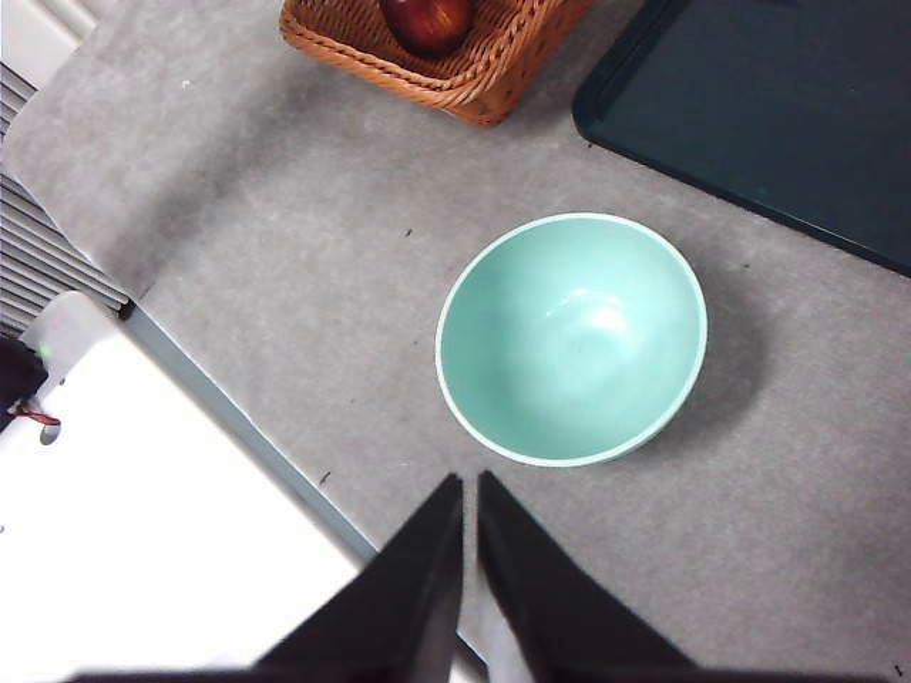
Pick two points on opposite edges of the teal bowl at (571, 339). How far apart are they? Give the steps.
Physical size ≈ 11.8 cm
Edge pixels: (436, 340), (706, 340)
Size in pixels = 706 − 436 = 270 px
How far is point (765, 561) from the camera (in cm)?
26.9
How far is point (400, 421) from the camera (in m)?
0.356
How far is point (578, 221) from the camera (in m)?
0.299
